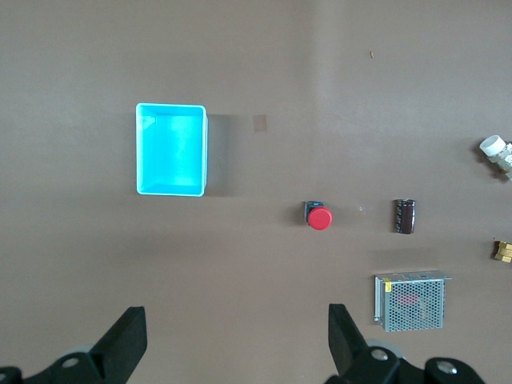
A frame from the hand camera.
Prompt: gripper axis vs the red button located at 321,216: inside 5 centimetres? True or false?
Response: false

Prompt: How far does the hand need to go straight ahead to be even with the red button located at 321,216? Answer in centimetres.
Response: 34.1 centimetres

